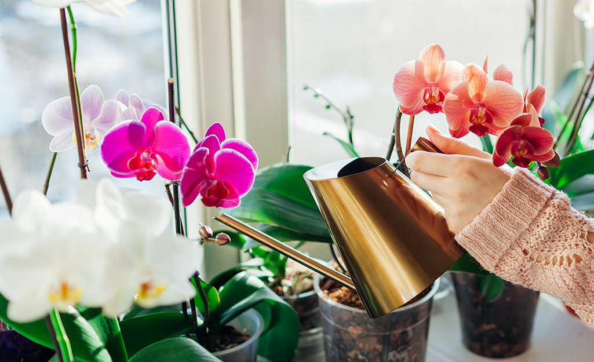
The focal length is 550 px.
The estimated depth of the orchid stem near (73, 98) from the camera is 479 mm.
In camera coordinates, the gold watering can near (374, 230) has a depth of 537 mm.
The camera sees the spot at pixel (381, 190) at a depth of 537 mm.
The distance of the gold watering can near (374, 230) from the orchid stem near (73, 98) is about 303 mm.
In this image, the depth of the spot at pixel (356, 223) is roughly 541 mm.
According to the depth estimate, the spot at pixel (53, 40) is 800 mm from the camera.
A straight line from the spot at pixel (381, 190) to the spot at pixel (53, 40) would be 555 mm long.
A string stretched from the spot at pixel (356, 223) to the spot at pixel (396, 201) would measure 45 mm.
